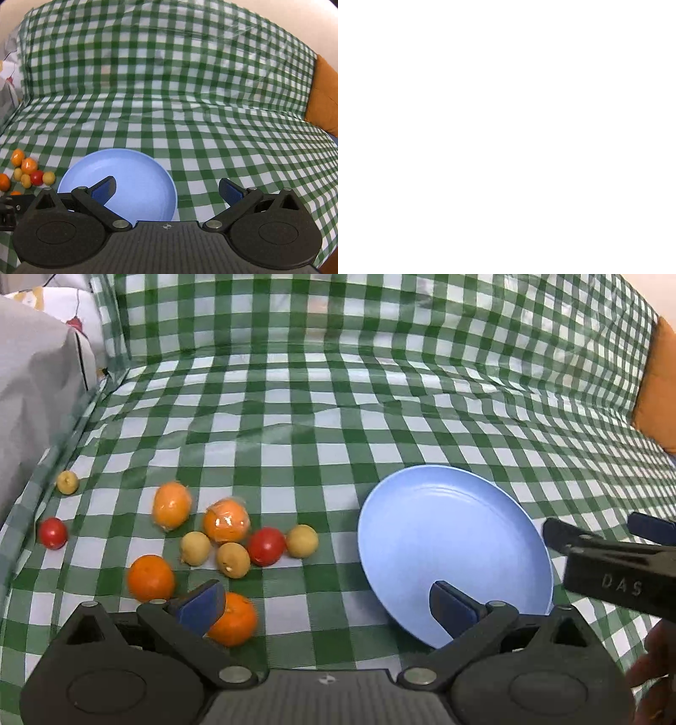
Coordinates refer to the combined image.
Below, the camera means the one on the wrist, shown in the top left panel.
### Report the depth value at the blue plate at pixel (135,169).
That's 289 millimeters.

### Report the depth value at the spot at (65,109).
That's 413 millimeters.

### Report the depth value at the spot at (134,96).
That's 500 millimeters.

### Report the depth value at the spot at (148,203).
That's 242 millimeters.

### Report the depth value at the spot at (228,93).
That's 567 millimeters.

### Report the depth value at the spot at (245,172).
That's 325 millimeters.

